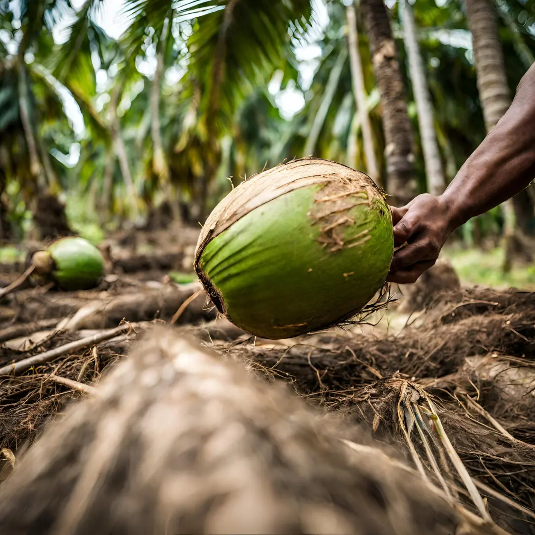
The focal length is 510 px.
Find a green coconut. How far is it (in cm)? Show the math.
Pixel: (295, 248)
Opposite edges: (206, 290), (387, 206)
Size in the image = sqrt((387 - 206)^2 + (290 - 206)^2) = 200 px
Actual size ≈ 23.0 cm
Distance from the camera = focal length * actual size / size in the image = 510 * 23.0 / 200 = 58.6 cm
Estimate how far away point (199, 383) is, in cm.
38.6
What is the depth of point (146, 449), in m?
0.36
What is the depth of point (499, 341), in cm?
77.8
